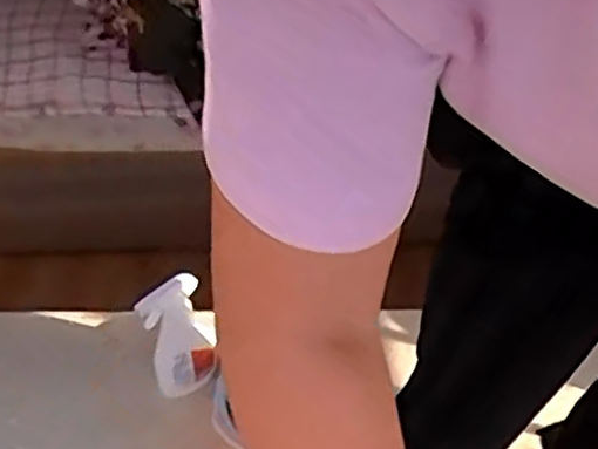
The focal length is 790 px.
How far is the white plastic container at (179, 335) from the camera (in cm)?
114.1
